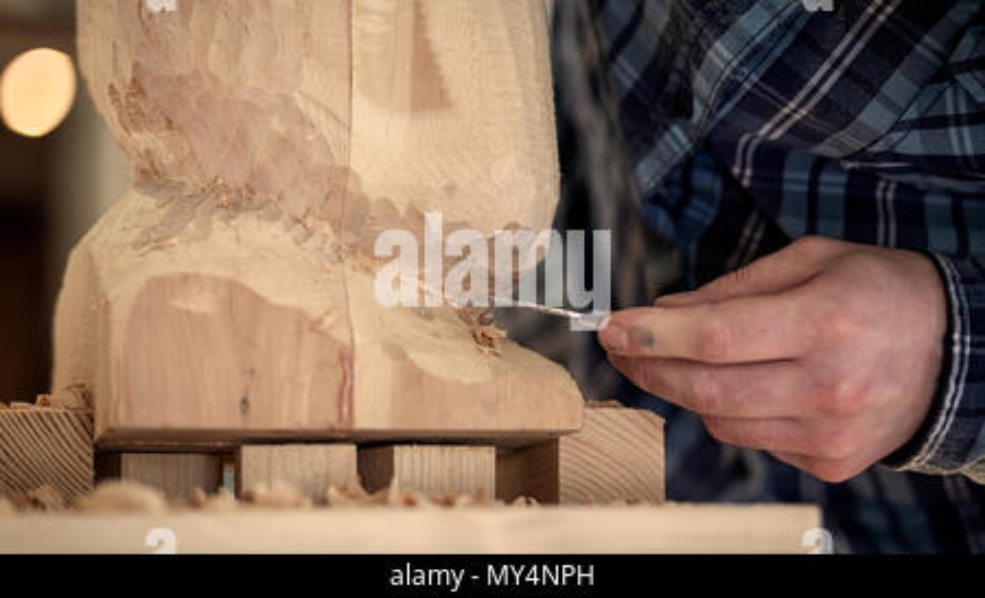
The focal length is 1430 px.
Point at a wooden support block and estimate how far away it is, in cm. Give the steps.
Pixel: (592, 461)
Edges: (497, 483), (662, 445)
Span in pixels = sqrt((662 - 497)^2 + (483 - 445)^2) = 169 px
Actual span: about 7.4 cm
Depth = focal length * actual span / span in pixels = 1430 * 7.4 / 169 = 62.6 cm
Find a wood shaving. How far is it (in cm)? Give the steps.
Pixel: (123, 498)
Edges: (79, 500), (165, 500)
Span in pixels = 165 - 79 = 86 px
Actual span: about 2.9 cm
Depth = focal length * actual span / span in pixels = 1430 * 2.9 / 86 = 48.2 cm
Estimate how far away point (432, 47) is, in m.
0.631
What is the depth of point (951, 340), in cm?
68.3
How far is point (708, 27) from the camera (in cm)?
78.2
